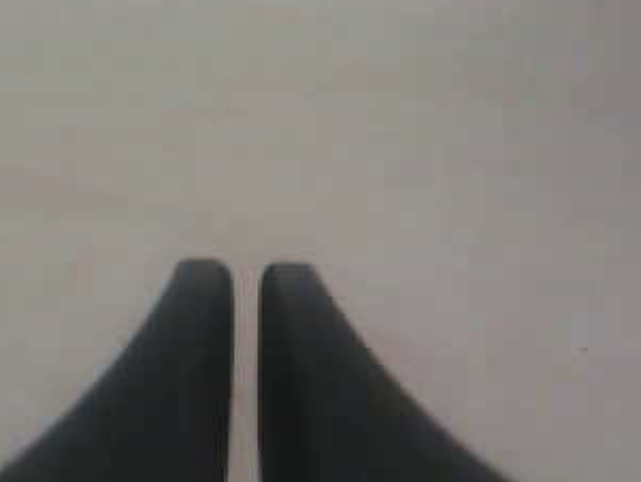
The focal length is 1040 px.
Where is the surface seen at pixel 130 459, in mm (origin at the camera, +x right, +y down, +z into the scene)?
(-13, 15, 76)

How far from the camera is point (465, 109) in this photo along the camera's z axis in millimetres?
506

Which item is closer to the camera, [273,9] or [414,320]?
[414,320]

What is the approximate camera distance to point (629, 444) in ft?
1.181

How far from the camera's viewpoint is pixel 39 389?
35.0cm

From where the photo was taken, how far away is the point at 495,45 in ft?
1.827

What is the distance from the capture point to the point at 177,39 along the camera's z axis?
1.740 ft

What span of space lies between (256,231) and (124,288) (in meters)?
0.060

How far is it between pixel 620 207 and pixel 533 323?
89 mm

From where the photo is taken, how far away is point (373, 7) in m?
0.578

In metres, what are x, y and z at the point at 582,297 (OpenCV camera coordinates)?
(0.099, 0.020, 0.411)

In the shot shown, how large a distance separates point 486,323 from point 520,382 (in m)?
0.029

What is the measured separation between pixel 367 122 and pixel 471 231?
0.273 ft

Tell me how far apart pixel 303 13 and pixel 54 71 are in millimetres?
145

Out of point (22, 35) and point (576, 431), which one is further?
point (22, 35)

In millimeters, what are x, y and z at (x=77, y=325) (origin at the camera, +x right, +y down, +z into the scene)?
(-85, 29, 373)

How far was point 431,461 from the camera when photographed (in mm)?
73

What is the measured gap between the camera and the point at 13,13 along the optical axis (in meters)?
0.533

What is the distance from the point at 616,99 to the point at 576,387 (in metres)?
0.200

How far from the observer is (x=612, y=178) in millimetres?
473
